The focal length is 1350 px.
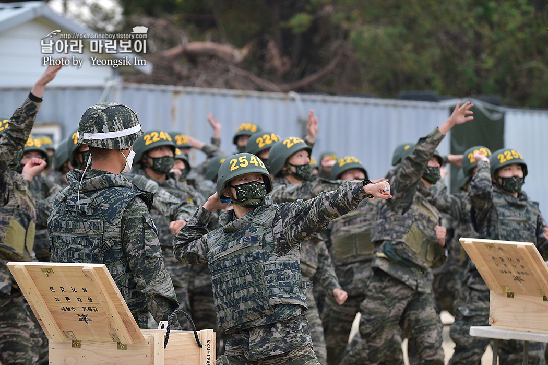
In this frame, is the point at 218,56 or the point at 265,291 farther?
the point at 218,56

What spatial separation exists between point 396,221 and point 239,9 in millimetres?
31590

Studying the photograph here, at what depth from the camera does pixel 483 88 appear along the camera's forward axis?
45500 millimetres

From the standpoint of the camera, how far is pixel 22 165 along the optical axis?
13.5 metres

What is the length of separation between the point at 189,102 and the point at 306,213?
13763 millimetres

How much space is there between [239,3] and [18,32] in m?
18.8

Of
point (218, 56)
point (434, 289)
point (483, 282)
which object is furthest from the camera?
point (218, 56)

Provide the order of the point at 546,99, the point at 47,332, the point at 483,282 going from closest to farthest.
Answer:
the point at 47,332 → the point at 483,282 → the point at 546,99

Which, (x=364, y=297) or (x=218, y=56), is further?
(x=218, y=56)

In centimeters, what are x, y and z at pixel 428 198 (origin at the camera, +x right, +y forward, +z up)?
(154, 1348, -16)

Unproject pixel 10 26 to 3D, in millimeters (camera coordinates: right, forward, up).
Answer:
(-4858, 24906, 2864)

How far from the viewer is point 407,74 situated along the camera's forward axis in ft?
143

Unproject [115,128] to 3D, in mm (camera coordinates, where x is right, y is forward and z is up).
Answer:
(-902, 7676, 308)

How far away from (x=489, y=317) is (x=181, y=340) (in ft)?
16.6

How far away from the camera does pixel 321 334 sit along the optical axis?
11.1 meters

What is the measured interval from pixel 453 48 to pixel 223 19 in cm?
755

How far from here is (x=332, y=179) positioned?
1498 cm

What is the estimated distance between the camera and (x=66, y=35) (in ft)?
81.0

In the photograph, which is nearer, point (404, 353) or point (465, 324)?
point (465, 324)

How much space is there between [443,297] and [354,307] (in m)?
3.35

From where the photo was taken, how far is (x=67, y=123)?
20.7m

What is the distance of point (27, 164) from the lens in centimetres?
1142

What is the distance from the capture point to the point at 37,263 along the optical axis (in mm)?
6770
